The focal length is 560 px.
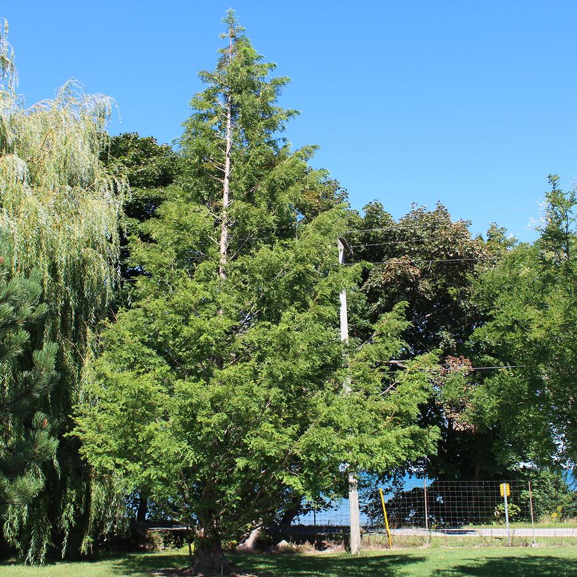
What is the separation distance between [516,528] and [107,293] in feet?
47.0

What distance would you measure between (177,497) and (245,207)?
16.7 feet

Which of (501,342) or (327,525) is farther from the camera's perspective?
(327,525)

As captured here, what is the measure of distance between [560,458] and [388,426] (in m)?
2.71

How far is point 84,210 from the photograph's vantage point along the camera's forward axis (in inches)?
474

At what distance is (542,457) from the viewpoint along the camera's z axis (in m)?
7.52

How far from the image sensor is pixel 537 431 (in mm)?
7355

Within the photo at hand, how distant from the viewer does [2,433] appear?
9641 millimetres

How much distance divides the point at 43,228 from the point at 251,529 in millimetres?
6889

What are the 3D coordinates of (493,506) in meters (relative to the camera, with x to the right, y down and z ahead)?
(7.01, 7.46, 19.06)

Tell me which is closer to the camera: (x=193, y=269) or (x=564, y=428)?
(x=564, y=428)

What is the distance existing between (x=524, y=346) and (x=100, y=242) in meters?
8.80

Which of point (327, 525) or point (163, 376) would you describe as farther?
point (327, 525)

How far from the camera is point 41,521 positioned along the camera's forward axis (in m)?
10.9

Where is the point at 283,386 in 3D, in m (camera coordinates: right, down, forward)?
(-0.08, 1.45, 8.23)

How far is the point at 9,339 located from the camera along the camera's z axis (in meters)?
7.18

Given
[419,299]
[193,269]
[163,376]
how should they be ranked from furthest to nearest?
[419,299]
[193,269]
[163,376]

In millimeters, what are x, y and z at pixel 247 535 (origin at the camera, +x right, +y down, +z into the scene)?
(-813, 4940, 11125)

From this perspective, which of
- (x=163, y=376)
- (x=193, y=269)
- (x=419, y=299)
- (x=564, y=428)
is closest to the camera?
(x=564, y=428)

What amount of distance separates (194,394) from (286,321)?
1.79 metres

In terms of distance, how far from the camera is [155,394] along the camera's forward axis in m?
7.77

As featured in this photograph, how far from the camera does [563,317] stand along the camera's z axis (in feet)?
22.8

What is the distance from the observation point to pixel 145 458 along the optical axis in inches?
308
